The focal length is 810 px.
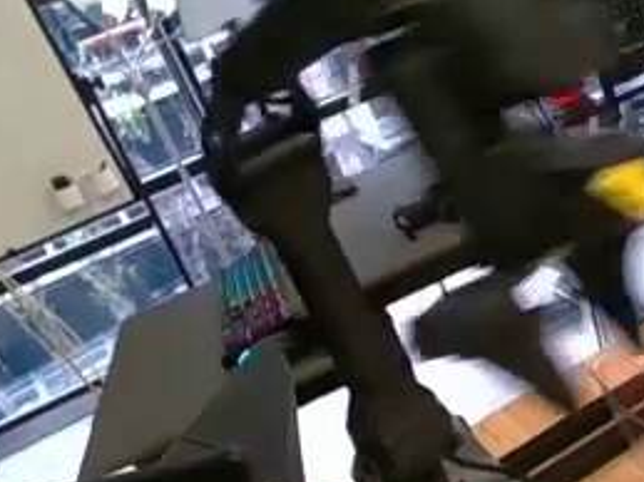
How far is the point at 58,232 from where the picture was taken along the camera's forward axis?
132.29 inches

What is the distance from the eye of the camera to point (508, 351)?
1.133 feet

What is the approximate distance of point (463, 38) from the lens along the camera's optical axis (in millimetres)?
353

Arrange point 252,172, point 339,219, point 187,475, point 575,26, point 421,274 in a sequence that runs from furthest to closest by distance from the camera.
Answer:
1. point 339,219
2. point 421,274
3. point 252,172
4. point 575,26
5. point 187,475

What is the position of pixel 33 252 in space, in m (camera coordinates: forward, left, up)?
(3.415, 1.061, -0.043)

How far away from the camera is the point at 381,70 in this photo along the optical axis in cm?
40.0

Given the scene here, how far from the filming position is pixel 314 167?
0.627 m

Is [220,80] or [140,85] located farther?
[140,85]

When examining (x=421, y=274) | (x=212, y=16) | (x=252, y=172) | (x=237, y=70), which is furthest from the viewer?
(x=212, y=16)

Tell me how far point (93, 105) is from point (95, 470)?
244.0cm

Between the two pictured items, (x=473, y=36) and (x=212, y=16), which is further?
(x=212, y=16)

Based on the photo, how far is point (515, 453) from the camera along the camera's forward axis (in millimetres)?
799

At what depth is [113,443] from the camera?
1.164 m

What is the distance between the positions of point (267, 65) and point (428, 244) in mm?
623

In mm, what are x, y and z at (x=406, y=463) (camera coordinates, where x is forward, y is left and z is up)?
(688, -73, -189)

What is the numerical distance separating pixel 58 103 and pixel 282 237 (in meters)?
2.859

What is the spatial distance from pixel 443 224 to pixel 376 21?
30.93 inches

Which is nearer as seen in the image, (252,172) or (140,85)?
(252,172)

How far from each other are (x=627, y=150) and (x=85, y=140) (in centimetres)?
315.4

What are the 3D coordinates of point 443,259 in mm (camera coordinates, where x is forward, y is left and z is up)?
(1077, -166, -25)

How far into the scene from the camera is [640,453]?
27.93 inches

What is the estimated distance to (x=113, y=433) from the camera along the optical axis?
120.1 cm

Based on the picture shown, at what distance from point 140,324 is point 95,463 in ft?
1.731
